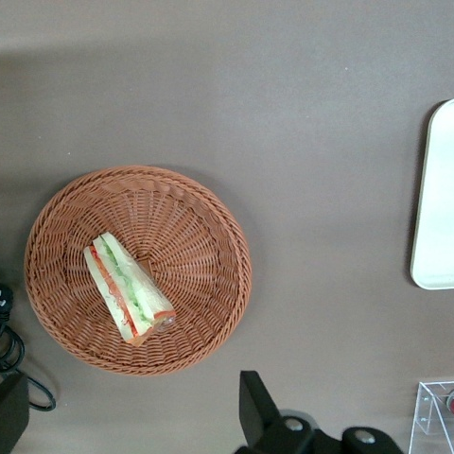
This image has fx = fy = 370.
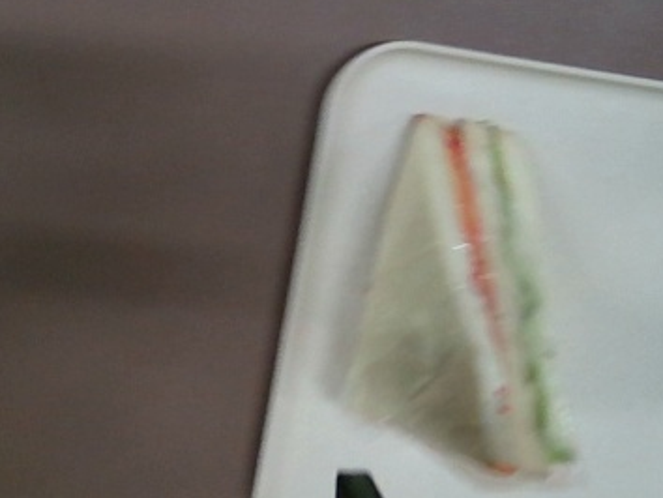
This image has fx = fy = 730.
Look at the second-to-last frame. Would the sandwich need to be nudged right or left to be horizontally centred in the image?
Right.
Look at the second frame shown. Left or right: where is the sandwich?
Right.
